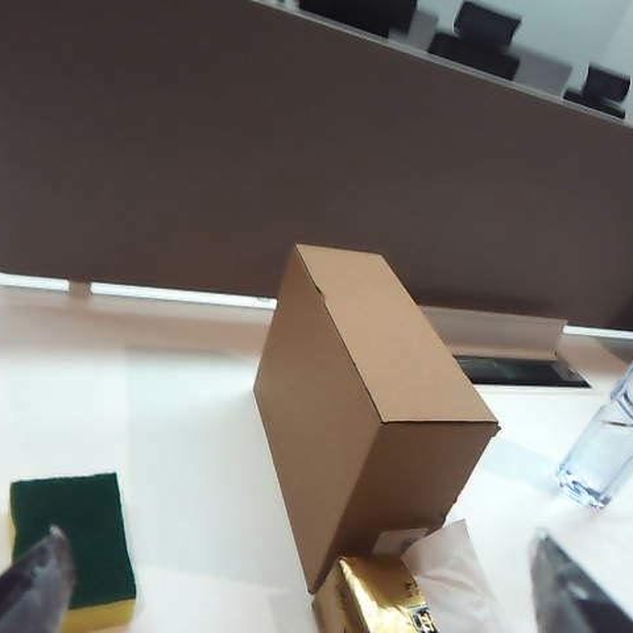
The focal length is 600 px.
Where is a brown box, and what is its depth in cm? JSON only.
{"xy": [380, 429], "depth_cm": 36.7}
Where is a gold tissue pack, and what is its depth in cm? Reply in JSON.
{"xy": [368, 594], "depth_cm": 39.3}
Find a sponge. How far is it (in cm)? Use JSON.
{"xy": [75, 504], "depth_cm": 41.2}
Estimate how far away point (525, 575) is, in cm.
53.3
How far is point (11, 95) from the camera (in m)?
0.516
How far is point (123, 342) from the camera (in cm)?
61.9
